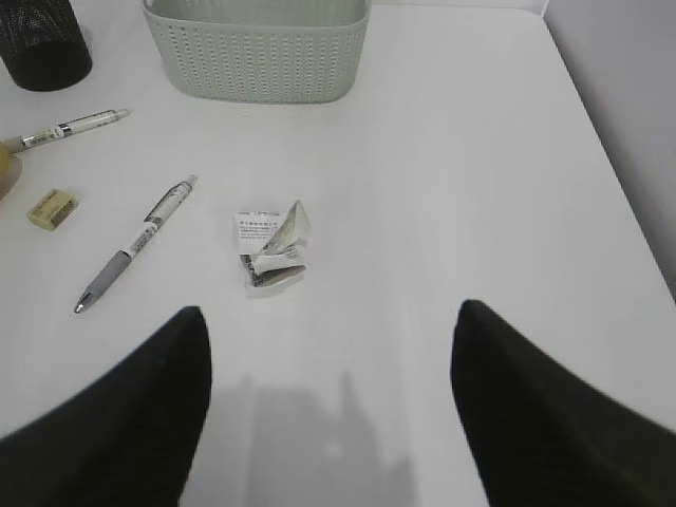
- the crumpled waste paper located at (269, 250) offset from the jaw tips along pointing direction: 0.256 m
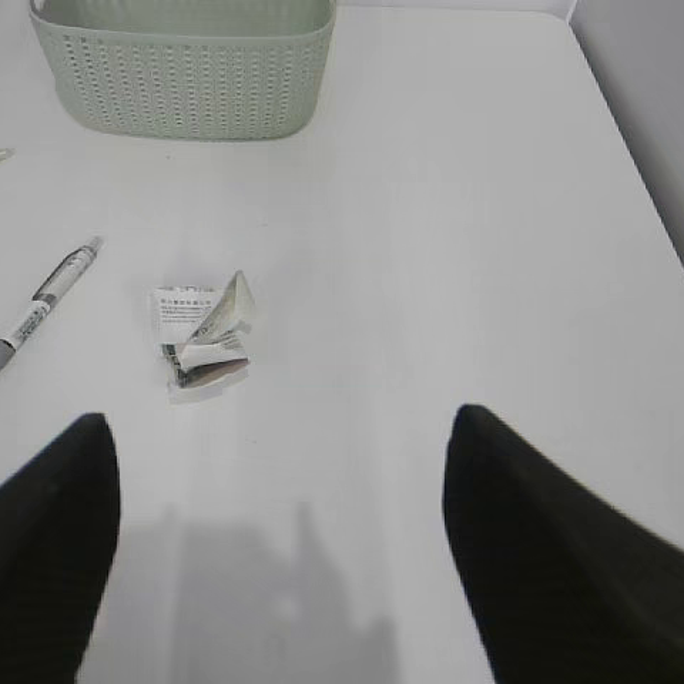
- the waste paper located at (204, 337) offset from the jaw tips along pointing direction: 0.254 m
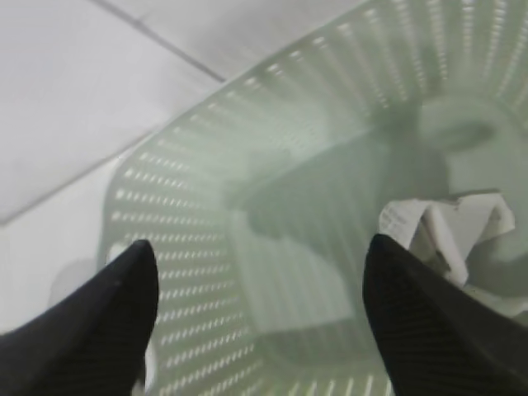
- the waste paper located at (449, 226) offset from the jaw tips along pointing direction: 0.053 m
